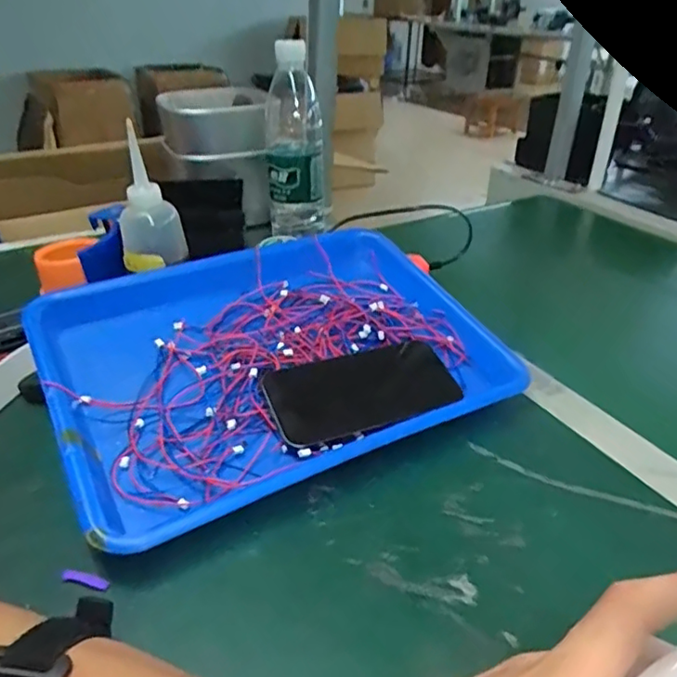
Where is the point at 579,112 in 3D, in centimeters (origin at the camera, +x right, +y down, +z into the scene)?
(36.3, -34.1, 89.1)

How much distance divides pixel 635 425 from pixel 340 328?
81.3cm

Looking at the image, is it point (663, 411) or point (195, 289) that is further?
point (663, 411)

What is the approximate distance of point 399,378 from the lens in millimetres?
467

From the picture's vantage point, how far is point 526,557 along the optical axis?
1.123 feet

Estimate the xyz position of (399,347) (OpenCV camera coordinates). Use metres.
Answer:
(0.050, 0.008, 0.483)

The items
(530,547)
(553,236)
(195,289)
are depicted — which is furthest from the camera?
(553,236)

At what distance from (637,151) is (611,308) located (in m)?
0.269

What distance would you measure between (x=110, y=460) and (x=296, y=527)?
13.6 centimetres

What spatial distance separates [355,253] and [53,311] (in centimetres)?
26.9

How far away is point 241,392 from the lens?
439mm

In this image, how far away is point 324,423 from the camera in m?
0.425

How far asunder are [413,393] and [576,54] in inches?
25.88

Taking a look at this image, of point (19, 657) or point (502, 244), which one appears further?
point (502, 244)

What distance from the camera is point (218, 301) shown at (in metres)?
0.507

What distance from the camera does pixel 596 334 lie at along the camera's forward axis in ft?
3.462

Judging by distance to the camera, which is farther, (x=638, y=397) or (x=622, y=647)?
(x=638, y=397)

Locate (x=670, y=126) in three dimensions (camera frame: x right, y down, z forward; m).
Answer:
(0.540, -0.344, 0.958)

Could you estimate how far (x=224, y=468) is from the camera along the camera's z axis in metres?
0.391

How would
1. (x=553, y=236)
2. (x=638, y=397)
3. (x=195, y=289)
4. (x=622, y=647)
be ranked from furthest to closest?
1. (x=638, y=397)
2. (x=553, y=236)
3. (x=195, y=289)
4. (x=622, y=647)

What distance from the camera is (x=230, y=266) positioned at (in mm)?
522

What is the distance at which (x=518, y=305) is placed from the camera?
3.414ft

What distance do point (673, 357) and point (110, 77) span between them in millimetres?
2238
